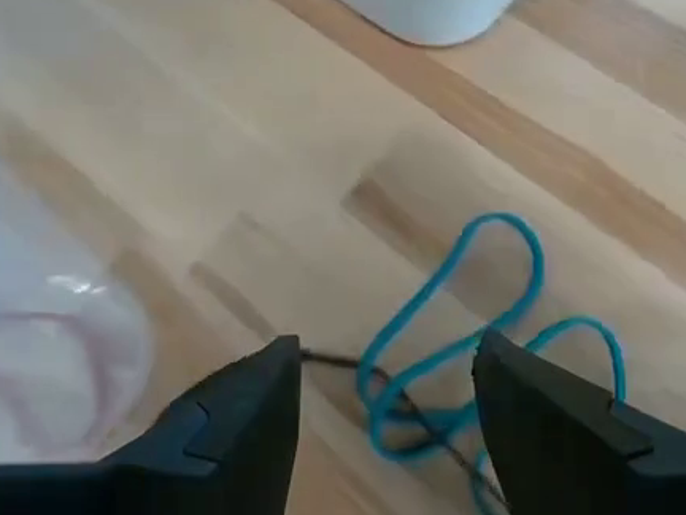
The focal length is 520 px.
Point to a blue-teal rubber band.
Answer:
(464,355)

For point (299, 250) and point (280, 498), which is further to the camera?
point (299, 250)

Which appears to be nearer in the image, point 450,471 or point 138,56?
point 450,471

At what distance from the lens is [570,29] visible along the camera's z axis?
17.0 cm

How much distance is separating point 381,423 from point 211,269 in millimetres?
69

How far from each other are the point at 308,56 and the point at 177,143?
0.177ft

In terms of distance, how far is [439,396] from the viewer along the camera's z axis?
144mm

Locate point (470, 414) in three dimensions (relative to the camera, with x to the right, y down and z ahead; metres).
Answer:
(0.035, 0.043, 0.142)

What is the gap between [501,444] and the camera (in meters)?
0.088

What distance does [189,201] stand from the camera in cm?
16.8

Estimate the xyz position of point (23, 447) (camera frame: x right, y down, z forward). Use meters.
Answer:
(-0.096, 0.057, 0.152)

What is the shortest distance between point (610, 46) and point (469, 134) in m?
0.055

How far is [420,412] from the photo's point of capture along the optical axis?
143mm

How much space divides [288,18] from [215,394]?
15.2 cm

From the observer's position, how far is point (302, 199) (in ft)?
0.538

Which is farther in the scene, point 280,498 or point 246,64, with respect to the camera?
point 246,64

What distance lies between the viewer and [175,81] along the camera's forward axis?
18.1 cm

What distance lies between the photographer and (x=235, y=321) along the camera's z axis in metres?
0.156
